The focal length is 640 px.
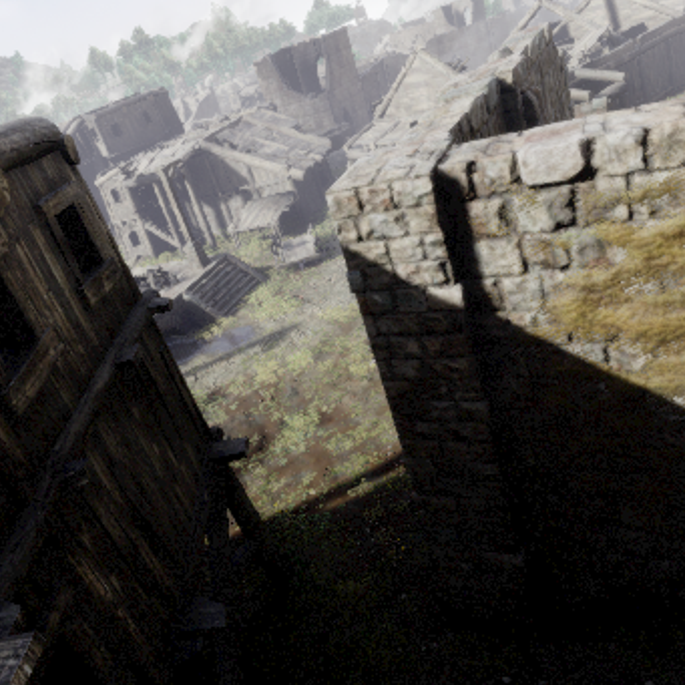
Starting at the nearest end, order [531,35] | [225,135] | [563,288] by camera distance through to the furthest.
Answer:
[563,288] → [531,35] → [225,135]

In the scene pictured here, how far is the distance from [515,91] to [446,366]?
5.46 metres

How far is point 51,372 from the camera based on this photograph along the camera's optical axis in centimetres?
638

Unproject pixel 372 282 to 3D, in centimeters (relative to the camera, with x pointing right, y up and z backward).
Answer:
(34, 75, -811)

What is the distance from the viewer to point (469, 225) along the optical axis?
757 cm

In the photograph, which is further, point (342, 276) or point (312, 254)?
point (312, 254)

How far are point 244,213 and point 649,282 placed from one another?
30.0 m

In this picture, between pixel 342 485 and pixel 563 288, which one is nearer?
pixel 563 288

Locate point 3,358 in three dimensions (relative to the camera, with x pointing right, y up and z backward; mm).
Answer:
(-3530, -169, -6268)

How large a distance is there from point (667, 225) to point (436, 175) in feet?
7.54

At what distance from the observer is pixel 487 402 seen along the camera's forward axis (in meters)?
8.47

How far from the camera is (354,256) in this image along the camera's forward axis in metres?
8.01

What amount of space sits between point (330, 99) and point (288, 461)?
4153 cm

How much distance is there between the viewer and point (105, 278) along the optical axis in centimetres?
830

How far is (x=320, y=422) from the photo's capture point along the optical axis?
18929mm

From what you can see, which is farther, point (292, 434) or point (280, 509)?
point (292, 434)

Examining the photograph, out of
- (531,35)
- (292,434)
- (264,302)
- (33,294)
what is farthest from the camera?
(264,302)

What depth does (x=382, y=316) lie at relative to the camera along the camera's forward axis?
328 inches

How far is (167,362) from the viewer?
385 inches

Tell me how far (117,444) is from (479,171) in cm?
516

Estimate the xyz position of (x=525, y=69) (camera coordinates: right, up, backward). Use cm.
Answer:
(312, 478, -1178)

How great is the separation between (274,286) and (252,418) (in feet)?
32.3

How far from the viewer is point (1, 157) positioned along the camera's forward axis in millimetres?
6572
